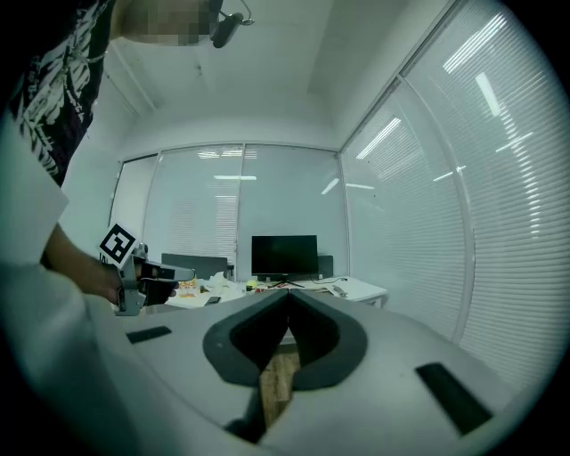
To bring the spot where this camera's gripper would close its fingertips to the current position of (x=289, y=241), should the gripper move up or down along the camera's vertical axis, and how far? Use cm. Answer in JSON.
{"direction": "down", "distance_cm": 9.8}

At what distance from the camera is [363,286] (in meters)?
1.036

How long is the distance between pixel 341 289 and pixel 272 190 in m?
1.205

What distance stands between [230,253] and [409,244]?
1.560 meters

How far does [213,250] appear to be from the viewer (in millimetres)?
1318

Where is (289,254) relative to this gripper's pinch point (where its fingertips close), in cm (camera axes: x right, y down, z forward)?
(2.8, 21.3, 112.4)

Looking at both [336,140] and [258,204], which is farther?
[336,140]

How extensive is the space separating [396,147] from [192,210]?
2.054 meters

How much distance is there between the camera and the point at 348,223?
4.925 ft

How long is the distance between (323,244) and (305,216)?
1.207ft

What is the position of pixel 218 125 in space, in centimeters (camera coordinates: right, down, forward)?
(-98.2, -145.3, 155.0)

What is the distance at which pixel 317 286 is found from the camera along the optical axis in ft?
3.737

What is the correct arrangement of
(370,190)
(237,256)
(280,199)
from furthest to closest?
(280,199) → (237,256) → (370,190)

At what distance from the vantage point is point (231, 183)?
4.736 ft

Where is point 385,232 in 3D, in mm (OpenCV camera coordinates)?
(810, 59, 962)

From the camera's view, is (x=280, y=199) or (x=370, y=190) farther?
(x=280, y=199)

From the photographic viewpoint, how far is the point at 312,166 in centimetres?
159.2

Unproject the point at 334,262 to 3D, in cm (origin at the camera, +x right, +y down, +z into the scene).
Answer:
(54.0, 41.4, 144.5)

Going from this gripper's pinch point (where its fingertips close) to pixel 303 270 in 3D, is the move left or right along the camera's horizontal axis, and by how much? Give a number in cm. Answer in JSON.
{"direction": "right", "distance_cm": 16.1}

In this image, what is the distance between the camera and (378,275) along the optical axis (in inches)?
39.63

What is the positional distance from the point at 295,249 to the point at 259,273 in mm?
398

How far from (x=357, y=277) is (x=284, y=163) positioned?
1555mm

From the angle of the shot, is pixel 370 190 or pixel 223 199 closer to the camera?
pixel 370 190

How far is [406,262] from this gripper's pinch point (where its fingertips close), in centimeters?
107.5

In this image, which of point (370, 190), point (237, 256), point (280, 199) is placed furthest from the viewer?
point (280, 199)

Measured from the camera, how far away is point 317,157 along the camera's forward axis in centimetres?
162.4

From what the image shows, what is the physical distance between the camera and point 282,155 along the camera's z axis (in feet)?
5.155
